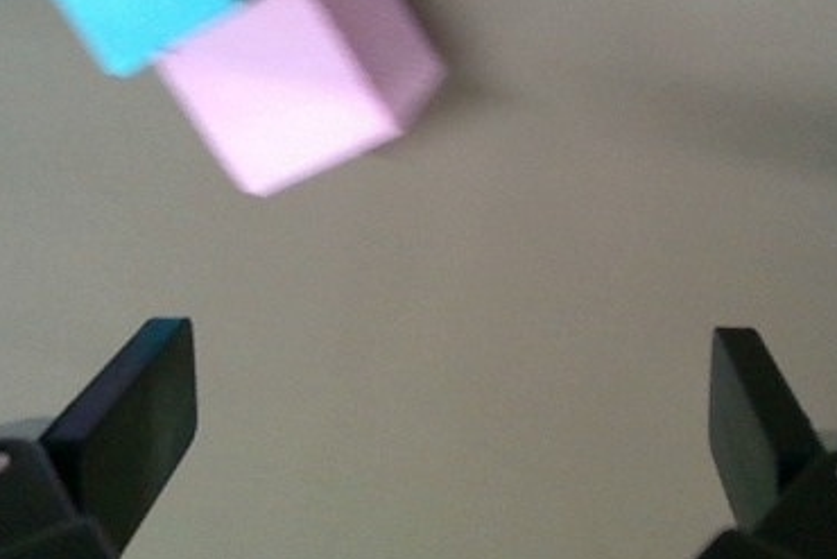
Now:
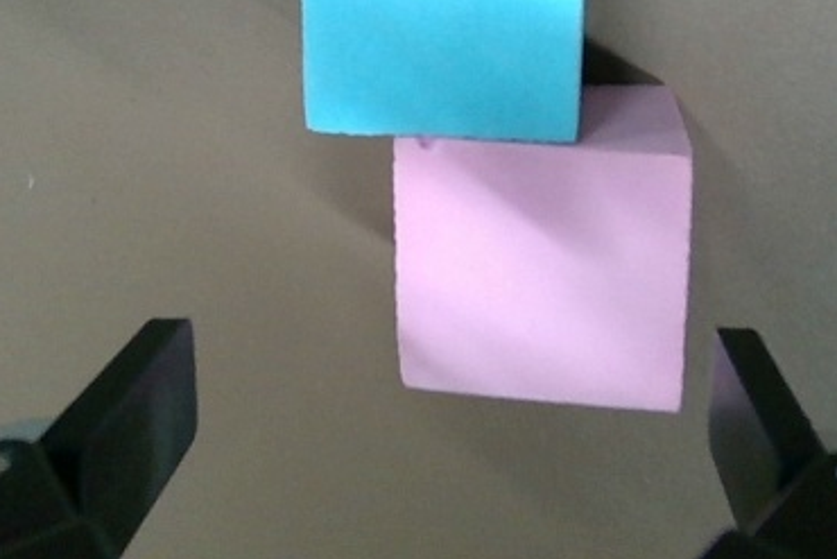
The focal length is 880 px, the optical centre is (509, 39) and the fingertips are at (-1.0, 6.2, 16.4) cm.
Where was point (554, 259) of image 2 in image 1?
[274, 80]
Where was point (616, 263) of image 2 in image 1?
[300, 62]
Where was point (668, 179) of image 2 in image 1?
[291, 2]
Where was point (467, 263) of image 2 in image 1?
[241, 106]
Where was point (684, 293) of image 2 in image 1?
[342, 54]
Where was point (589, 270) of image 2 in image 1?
[293, 76]
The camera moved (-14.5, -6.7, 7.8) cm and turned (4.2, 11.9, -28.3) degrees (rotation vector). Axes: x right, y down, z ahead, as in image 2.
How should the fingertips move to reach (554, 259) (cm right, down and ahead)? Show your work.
Match in image 1: (274, 80)
Lens distortion: small
With the camera's turn undone = (274, 80) rotated by (-4.2, -11.9, 28.3) degrees = (64, -25)
Disparity in x = 64 - 554 = -490 px
Pixels from centre = 64 - 509 = -445 px
Depth = (focal length * move right - pixels from centre * move ahead) / disparity = (880 * (-14.5) - (-445) * 7.8) / (-490) = (-12760 - (-3471)) / (-490) = -9289 / (-490) = 19.0 cm
Right of the camera = (x - centre x) * depth / focal length = (554 - 509) * 19.0 / 880 = 1.0 cm
Down from the camera = (y - centre y) * depth / focal length = (259 - 39) * 19.0 / 880 = 4.8 cm
From the fingertips = (right, down, depth) - fingertips = (1.0, 4.8, 19.0) - (-1.0, 6.2, 16.4) = (2.0, -1.4, 2.6) cm
Between the fingers? no
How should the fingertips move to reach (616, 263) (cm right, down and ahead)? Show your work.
Match in image 1: (300, 62)
Lens distortion: small
With the camera's turn undone = (300, 62) rotated by (-4.2, -11.9, 28.3) degrees = (101, -28)
Disparity in x = 101 - 616 = -515 px
Pixels from centre = 101 - 509 = -408 px
Depth = (focal length * move right - pixels from centre * move ahead) / disparity = (880 * (-14.5) - (-408) * 7.8) / (-515) = (-12760 - (-3182.4)) / (-515) = -9577.6 / (-515) = 18.6 cm
Right of the camera = (x - centre x) * depth / focal length = (616 - 509) * 18.6 / 880 = 2.3 cm
Down from the camera = (y - centre y) * depth / focal length = (263 - 39) * 18.6 / 880 = 4.7 cm
From the fingertips = (right, down, depth) - fingertips = (2.3, 4.7, 18.6) - (-1.0, 6.2, 16.4) = (3.3, -1.5, 2.2) cm
Between the fingers? no
